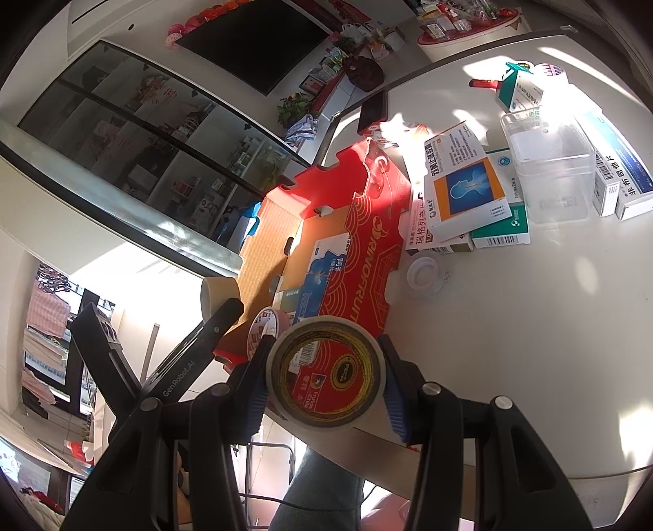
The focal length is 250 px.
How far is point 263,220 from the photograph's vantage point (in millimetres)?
421

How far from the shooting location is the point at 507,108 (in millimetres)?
197

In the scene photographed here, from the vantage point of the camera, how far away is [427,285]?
0.732 feet

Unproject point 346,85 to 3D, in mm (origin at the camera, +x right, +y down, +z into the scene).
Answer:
(220, -2008, 2074)

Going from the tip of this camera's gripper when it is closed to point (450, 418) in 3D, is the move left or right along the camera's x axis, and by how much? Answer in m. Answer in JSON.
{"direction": "right", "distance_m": 0.037}

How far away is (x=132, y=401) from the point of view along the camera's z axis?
0.395ft

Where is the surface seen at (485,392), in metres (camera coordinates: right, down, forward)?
(0.123, 0.089, 0.149)

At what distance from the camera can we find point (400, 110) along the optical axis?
0.399 m

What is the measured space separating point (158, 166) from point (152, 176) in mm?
72

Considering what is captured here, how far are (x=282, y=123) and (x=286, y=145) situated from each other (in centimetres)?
41.5

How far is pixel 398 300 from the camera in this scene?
0.251 m

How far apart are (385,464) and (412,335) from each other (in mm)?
127

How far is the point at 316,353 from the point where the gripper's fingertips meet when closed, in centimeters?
6.9

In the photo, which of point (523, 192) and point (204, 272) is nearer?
point (523, 192)

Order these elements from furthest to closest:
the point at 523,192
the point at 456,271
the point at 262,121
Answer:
the point at 262,121 > the point at 456,271 > the point at 523,192

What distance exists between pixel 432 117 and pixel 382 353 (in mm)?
397

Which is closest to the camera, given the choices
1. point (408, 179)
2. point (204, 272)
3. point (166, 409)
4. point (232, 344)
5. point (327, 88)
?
point (166, 409)

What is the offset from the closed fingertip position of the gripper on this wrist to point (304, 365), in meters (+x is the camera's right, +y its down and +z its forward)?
(-0.018, 0.032, 0.056)

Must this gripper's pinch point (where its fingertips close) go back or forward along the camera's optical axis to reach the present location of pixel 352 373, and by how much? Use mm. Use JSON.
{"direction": "forward", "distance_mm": 77}

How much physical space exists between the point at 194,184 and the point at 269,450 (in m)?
1.525

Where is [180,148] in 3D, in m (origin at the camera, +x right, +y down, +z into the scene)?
(-0.859, -0.755, 1.162)

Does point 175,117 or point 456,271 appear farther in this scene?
point 175,117

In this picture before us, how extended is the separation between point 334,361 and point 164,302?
98.5 centimetres

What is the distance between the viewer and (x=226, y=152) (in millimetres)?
1461

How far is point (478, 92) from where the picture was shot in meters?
0.263

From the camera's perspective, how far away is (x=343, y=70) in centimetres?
203.7

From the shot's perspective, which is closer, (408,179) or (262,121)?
(408,179)
